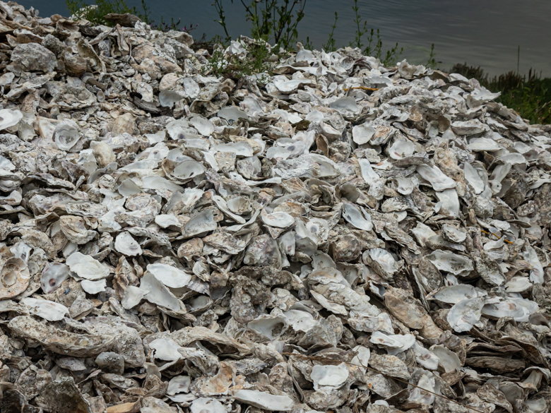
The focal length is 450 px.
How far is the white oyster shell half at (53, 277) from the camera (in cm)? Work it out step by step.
Opposite edges: (52, 262), (52, 291)
Actual size ~ 14.0 cm
Size in pixels = 291 - 262 = 29 px
Distance from the camera = focal length * actual size / size in pixels = 450 * 14.0 / 29 = 217.2 cm
